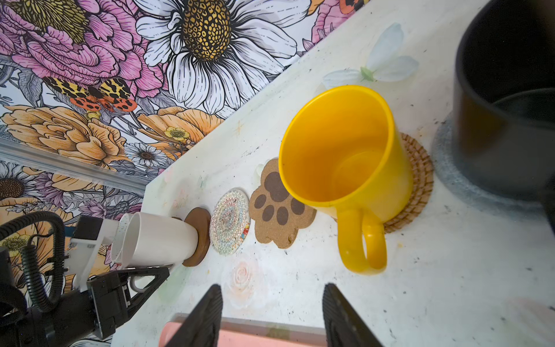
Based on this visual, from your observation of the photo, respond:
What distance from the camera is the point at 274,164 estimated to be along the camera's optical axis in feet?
0.995

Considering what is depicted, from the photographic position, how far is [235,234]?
1.036ft

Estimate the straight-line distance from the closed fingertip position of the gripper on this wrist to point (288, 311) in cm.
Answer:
16.1

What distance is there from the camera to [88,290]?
0.819ft

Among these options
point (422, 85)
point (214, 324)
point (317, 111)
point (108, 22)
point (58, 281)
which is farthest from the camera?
point (108, 22)

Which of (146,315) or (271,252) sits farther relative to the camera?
(146,315)

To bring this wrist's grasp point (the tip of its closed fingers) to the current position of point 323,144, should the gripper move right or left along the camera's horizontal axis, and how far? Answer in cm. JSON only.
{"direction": "right", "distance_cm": 4.9}

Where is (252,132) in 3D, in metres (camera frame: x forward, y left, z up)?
(0.376, 0.037, 0.093)

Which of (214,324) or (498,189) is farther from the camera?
(498,189)

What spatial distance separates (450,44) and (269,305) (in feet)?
1.089

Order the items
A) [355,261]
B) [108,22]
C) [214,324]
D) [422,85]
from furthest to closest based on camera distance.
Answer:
[108,22]
[422,85]
[355,261]
[214,324]

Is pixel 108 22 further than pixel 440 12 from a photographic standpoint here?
Yes

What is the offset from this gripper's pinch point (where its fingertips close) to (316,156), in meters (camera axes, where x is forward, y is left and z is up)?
(0.091, -0.044, 0.074)

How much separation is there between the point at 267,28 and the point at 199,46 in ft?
0.409

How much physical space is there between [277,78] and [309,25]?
9.2 cm

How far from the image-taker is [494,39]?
0.343ft

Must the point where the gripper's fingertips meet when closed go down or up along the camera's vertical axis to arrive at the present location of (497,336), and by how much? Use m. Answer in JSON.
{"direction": "down", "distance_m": 0.043}

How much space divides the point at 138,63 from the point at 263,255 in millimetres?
398

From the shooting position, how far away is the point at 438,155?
17.1 cm

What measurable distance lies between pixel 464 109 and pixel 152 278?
512 mm

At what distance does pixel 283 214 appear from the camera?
0.866ft

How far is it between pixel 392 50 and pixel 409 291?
0.245 meters

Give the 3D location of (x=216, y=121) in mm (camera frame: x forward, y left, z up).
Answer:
(507, 145, 153)

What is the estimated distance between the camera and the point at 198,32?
12.79 inches

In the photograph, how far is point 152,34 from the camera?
324mm

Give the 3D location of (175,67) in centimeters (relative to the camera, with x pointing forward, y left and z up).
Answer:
(37.6, 18.7, 21.1)

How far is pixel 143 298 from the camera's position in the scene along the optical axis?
0.958ft
